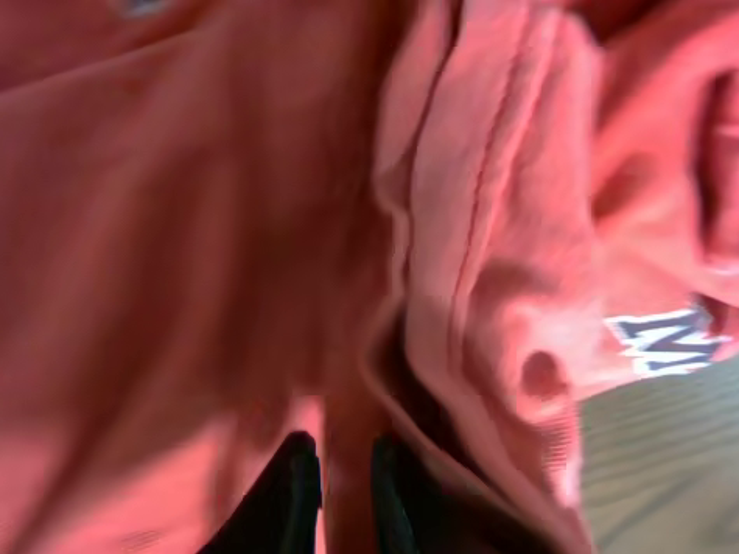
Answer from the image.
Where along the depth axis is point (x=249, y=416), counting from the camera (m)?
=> 0.155 m.
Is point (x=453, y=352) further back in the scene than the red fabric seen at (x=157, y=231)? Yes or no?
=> No.
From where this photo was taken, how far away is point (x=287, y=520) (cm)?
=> 7.1 cm.
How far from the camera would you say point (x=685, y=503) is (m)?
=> 0.260 m.
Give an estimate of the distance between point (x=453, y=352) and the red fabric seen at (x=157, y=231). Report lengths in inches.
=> 3.4 in.
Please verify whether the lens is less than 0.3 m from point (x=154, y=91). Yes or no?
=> Yes.
